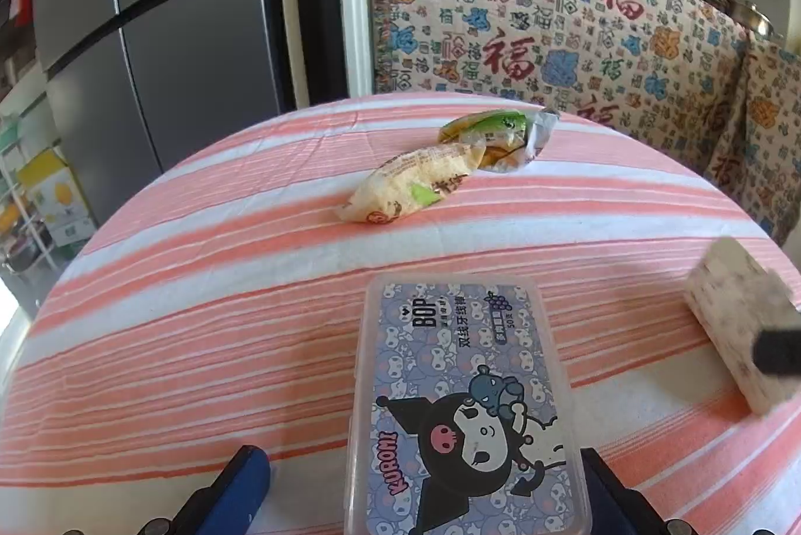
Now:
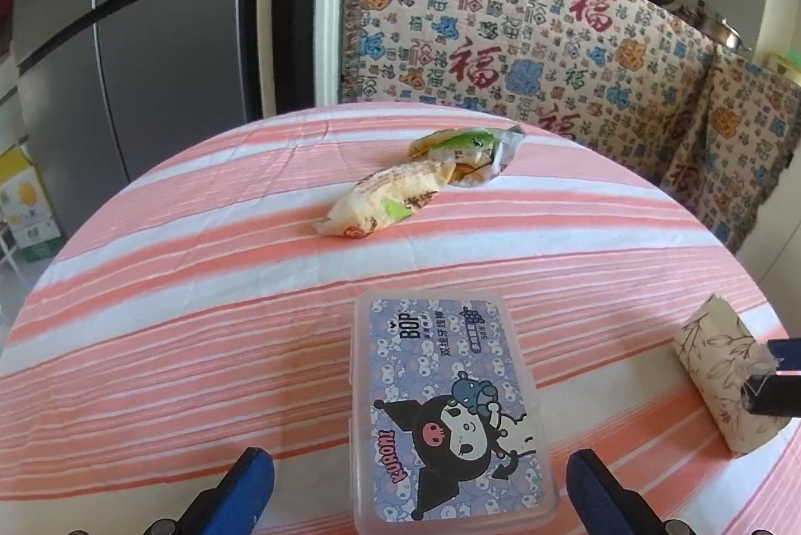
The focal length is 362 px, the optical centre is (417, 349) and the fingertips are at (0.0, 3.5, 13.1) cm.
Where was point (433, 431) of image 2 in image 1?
[443, 434]
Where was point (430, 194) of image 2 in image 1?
[459, 178]
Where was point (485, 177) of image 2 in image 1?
[520, 162]
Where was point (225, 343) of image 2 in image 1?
[237, 333]
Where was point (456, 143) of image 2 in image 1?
[487, 125]
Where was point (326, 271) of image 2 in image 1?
[346, 258]
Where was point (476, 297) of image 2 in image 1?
[504, 281]
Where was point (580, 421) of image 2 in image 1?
[618, 427]
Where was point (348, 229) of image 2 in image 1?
[370, 215]
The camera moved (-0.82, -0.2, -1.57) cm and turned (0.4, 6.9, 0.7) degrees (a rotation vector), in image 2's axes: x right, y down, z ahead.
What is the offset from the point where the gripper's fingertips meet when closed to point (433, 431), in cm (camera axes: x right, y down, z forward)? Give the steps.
Same point in image 1: (443, 434)
Lens distortion: small
Without the rotation = (443, 434) rotated by (-0.4, -6.9, -0.7) degrees = (400, 436)
Disparity in x = 400 - 433 = -33 px
Pixels from centre = 400 - 417 = -17 px
Depth = (focal length × move right - pixels from centre × move ahead) / disparity = (362 × (-0.82) - (-17) × (-1.57)) / (-33) = (-296.84 - 26.69) / (-33) = -323.53 / (-33) = 9.8 cm
Right of the camera = (x - centre x) × depth / focal length = (433 - 417) × 9.8 / 362 = 0.4 cm
Down from the camera = (y - centre y) × depth / focal length = (431 - 349) × 9.8 / 362 = 2.2 cm
From the fingertips = (right, down, depth) - fingertips = (0.4, 2.2, 9.8) - (0.0, 3.5, 13.1) = (0.4, -1.3, -3.3) cm
Would closing now pinch that exact spot? no
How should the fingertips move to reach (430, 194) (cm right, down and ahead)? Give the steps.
Same point in image 1: (459, 178)
Lens distortion: too large to triangulate
Depth by eye ≈ 22.2 cm
Right of the camera ≈ 0.8 cm
Down from the camera ≈ -10.1 cm
From the fingertips = (right, down, depth) - fingertips = (0.8, -10.1, 22.2) - (0.0, 3.5, 13.1) = (0.8, -13.6, 9.1) cm
Would closing now pinch that exact spot? no
